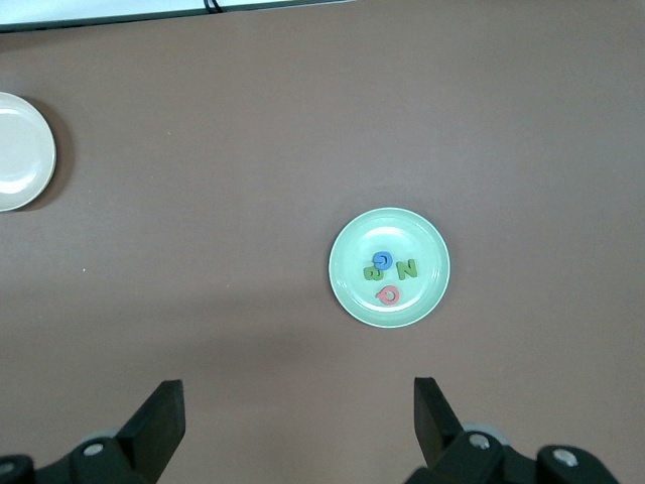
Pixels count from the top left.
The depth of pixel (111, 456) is 0.101 meters.
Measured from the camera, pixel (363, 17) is 0.654 meters away.
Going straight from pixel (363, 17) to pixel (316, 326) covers 0.530 meters.
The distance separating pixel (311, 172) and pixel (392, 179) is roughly 0.137 meters.
